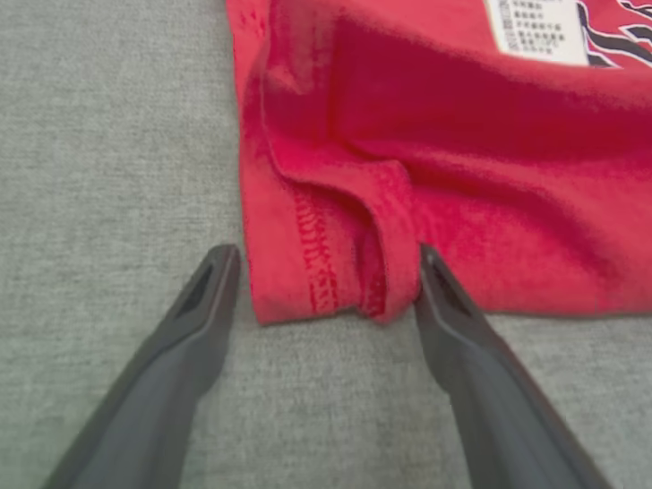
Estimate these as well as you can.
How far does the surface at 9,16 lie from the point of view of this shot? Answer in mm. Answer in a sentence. The estimated depth of the surface at 9,16 from the camera is 154 millimeters.
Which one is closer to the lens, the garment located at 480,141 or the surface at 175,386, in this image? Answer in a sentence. Depth-wise, of the garment located at 480,141 and the surface at 175,386, the nearer is the surface at 175,386.
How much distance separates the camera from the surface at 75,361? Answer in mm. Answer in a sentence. In camera coordinates, the surface at 75,361 has a depth of 90 millimeters.
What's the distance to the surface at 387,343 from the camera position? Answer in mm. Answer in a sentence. The surface at 387,343 has a depth from the camera of 101 millimeters.
